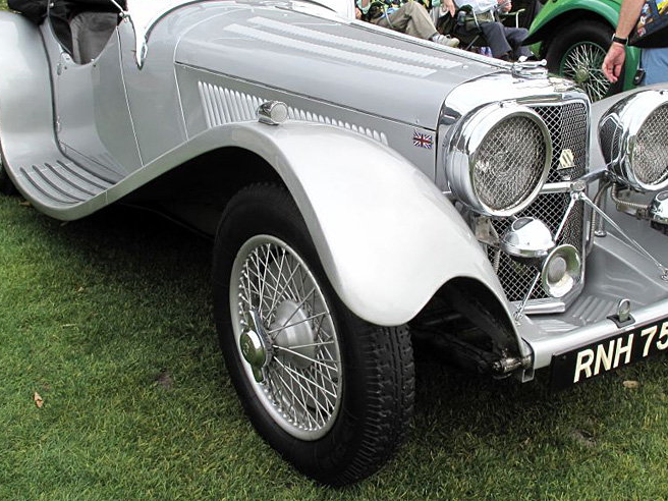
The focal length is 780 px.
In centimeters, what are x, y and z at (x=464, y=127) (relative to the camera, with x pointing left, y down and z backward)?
(-39, -37, -231)

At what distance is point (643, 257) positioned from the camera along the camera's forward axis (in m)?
2.79

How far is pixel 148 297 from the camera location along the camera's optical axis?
3.65 m

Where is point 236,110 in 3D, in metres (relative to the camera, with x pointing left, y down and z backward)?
(0.39, -0.57, -3.19)

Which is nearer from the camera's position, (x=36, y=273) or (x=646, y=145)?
(x=646, y=145)

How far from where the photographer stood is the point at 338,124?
2.80 m

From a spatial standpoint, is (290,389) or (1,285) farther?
(1,285)

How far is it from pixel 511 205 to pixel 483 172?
0.16 metres

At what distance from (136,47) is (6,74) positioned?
112 cm

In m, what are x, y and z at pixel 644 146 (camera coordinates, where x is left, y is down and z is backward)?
(-1.09, -0.37, -2.67)

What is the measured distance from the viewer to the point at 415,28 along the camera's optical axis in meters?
6.46

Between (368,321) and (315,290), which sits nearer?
(368,321)

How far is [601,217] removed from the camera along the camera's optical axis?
113 inches

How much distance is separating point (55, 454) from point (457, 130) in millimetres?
1656

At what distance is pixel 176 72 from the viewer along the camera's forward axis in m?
3.48

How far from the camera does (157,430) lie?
108 inches

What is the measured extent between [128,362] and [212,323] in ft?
1.41

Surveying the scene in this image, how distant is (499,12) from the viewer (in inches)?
324

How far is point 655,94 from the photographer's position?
2.59 metres

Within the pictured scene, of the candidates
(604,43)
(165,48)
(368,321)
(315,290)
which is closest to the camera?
(368,321)

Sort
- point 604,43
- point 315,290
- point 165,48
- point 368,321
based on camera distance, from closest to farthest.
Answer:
1. point 368,321
2. point 315,290
3. point 165,48
4. point 604,43

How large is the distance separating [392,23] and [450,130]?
14.4ft

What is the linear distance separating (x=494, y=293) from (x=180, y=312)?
1.80 meters
